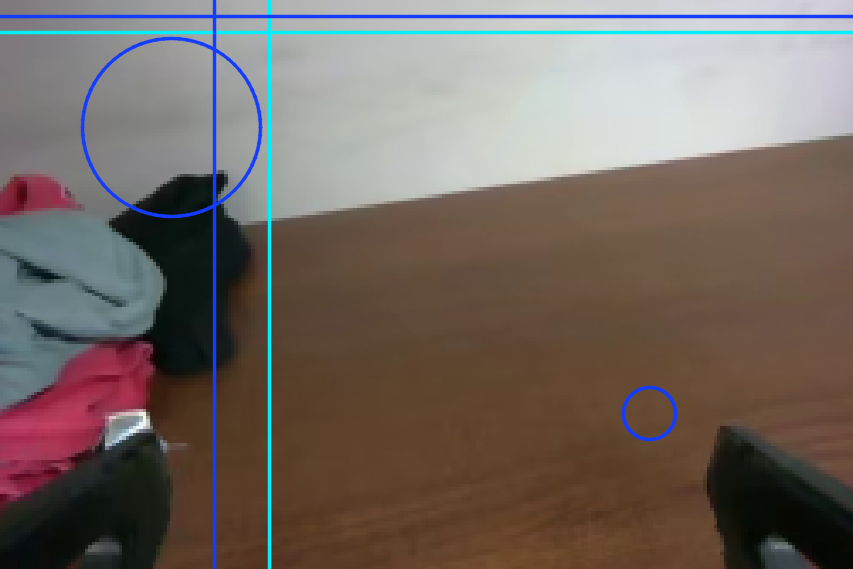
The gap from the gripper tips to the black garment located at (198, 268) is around 41.3 centimetres.
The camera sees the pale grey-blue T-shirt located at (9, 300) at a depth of 32.5 centimetres.
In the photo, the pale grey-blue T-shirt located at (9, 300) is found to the left of the gripper.
